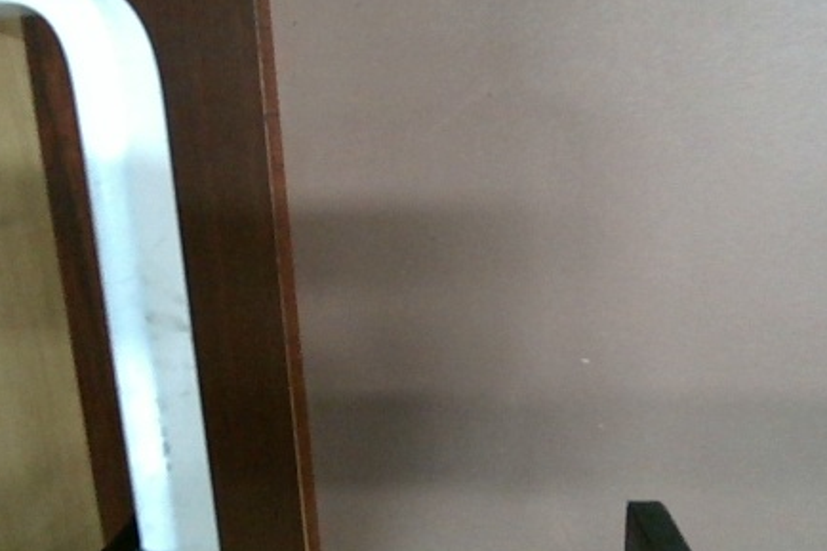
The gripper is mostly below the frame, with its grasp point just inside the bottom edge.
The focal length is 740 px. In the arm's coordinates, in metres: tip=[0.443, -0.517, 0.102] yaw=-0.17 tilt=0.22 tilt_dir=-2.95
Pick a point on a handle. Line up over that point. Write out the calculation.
Handle: at (126, 275)
Going straight down, the gripper lands at: (489, 384)
Error right in the image: about -0.031 m
Error up in the image: about 0.068 m
Image right, in the arm's axes = (cos(yaw), sin(yaw)) = (cos(-0.17), sin(-0.17)) = (0.986, -0.169)
Image up, in the arm's axes = (-sin(yaw), cos(yaw)) = (0.169, 0.986)
Move = error right * image right + error up * image up = -0.031 * (0.986, -0.169) + 0.068 * (0.169, 0.986) = (-0.019, 0.072) m
Goal = tip + move = (0.443, -0.517) + (-0.019, 0.072) = (0.424, -0.445) m
Length of the move = sqrt((-0.019)^2 + 0.072^2) = 0.074 m
Already lined up (within 0.02 m)? 0.074 >= 0.02, so no
